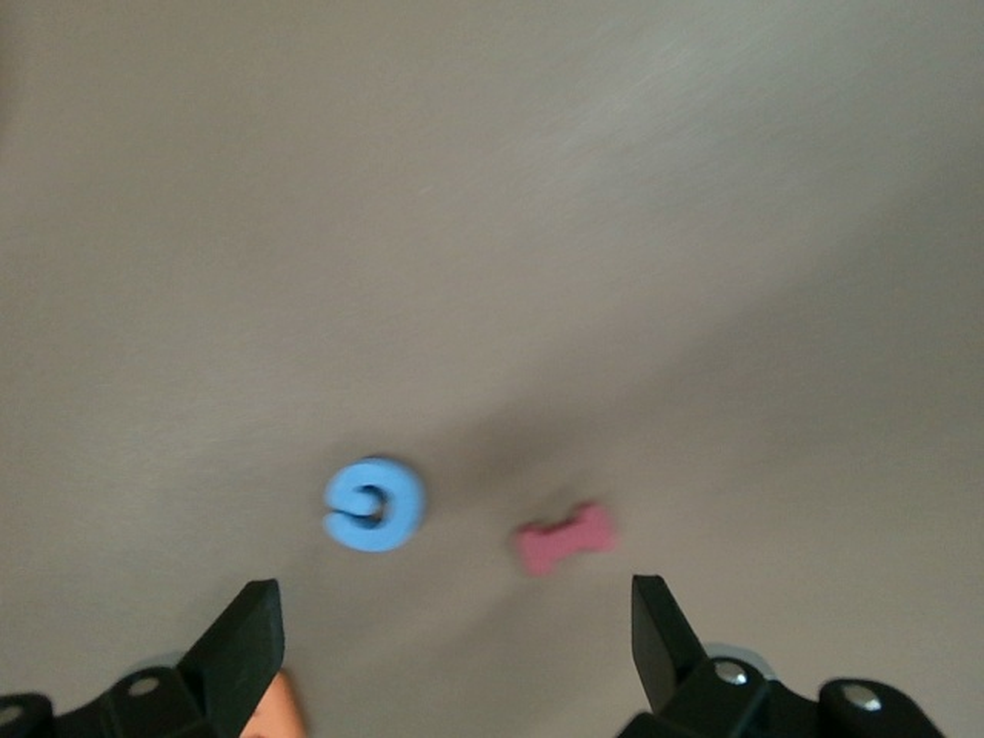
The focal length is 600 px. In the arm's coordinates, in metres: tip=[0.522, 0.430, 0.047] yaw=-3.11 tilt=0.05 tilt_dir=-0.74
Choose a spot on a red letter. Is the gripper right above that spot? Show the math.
Red letter: pixel (565, 540)
Going straight down, the gripper lands at: (469, 525)
Error right in the picture ≈ 0.034 m
Error up in the picture ≈ -0.003 m
Picture right, in the arm's axes = (cos(yaw), sin(yaw)) = (cos(-3.11), sin(-3.11)) = (-1.000, -0.032)
Picture up, in the arm's axes = (-sin(yaw), cos(yaw)) = (0.032, -1.000)
Move = error right × picture right + error up × picture up = 0.034 × (-1.000, -0.032) + (-0.003) × (0.032, -1.000) = (-0.034, 0.002) m
Target = tip + move = (0.522, 0.430) + (-0.034, 0.002) = (0.488, 0.432) m
Distance to move = √((-0.034)² + 0.002²) = 0.034 m
Lined up (within 0.02 m)? 0.034 ≥ 0.02, so no
